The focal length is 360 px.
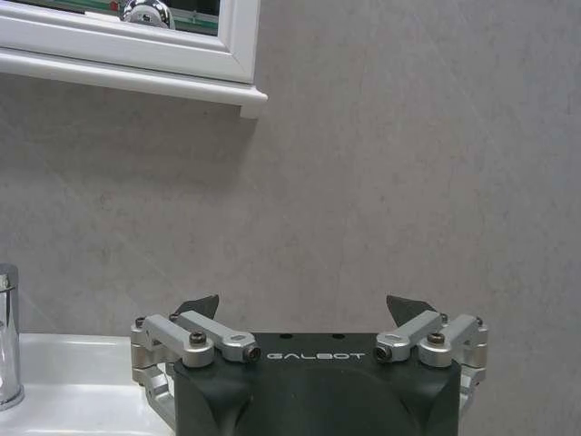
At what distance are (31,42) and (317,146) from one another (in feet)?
1.258

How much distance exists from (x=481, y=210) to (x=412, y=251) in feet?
0.471

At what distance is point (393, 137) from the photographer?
0.574 m

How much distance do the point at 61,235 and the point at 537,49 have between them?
0.827 metres

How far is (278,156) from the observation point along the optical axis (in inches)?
21.70

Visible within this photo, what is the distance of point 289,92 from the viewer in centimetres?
54.3

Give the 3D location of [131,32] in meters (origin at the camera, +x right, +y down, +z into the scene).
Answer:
(-0.180, -0.215, 0.403)

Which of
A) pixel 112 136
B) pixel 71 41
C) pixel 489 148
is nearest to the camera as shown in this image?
pixel 71 41

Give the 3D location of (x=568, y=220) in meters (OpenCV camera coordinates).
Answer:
(0.515, 0.004, 0.634)

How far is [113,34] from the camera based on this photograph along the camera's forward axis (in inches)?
15.73

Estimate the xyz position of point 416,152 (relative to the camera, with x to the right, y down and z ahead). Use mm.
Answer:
(215, -110, 582)

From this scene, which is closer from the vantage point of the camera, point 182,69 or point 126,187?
point 182,69

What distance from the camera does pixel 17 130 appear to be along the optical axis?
49.0 cm

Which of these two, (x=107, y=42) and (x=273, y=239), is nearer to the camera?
(x=107, y=42)

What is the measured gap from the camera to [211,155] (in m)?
0.536

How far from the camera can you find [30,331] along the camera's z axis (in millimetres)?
522

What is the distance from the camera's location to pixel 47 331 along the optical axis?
52.5 centimetres

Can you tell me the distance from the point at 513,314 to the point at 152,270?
639mm

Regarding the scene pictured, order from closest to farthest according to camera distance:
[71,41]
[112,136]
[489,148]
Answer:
[71,41]
[112,136]
[489,148]

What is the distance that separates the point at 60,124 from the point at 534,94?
76.3cm

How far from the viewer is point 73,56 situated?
0.399 m

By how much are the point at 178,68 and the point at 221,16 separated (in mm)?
81

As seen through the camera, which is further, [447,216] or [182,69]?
[447,216]
